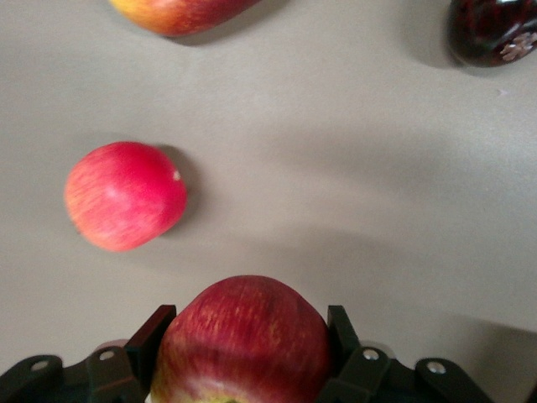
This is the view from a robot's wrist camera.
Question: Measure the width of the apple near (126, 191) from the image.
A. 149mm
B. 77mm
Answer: B

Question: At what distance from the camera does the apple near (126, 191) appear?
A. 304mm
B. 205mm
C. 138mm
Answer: B

